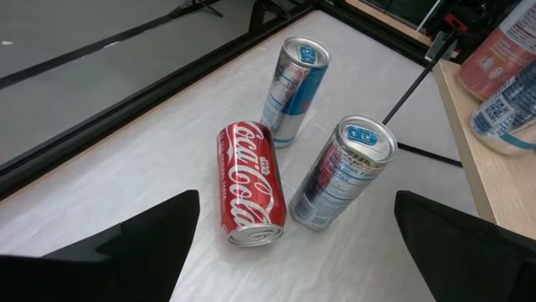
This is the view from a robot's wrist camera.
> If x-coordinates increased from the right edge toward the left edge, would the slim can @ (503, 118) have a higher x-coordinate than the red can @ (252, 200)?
no
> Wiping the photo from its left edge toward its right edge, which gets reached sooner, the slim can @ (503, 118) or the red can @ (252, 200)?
the red can
